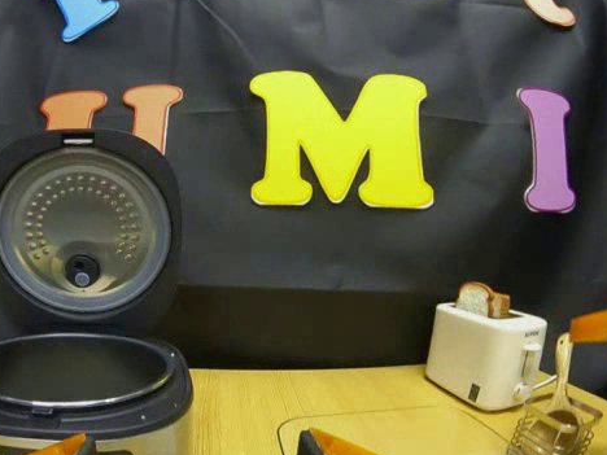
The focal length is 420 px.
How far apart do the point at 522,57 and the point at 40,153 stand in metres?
0.884

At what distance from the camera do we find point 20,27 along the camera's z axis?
722mm

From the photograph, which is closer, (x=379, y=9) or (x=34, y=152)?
(x=34, y=152)

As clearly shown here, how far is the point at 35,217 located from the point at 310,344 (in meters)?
0.530

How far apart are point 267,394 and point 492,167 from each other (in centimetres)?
59.0

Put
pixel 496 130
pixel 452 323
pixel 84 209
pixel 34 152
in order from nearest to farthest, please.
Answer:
1. pixel 34 152
2. pixel 84 209
3. pixel 452 323
4. pixel 496 130

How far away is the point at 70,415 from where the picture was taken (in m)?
0.206

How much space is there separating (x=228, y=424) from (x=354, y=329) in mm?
326

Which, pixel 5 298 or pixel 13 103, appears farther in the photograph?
pixel 13 103

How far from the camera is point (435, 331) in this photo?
0.682 meters

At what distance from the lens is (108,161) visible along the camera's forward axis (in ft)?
1.176

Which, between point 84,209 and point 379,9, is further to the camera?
point 379,9

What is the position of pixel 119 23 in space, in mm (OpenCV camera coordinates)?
(-364, -523, 735)

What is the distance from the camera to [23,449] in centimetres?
17.1

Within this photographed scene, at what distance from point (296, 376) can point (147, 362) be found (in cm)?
40.6

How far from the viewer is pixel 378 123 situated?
0.705 m

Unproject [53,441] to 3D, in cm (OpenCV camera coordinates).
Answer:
(-14.3, 14.6, 18.0)

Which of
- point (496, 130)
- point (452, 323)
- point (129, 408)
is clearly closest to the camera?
point (129, 408)

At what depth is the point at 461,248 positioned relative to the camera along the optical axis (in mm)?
706

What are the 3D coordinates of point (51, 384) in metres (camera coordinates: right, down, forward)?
(-0.211, 0.153, 0.279)

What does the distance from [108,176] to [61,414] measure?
0.845ft

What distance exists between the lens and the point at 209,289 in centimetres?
68.0

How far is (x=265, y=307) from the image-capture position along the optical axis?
0.695 m
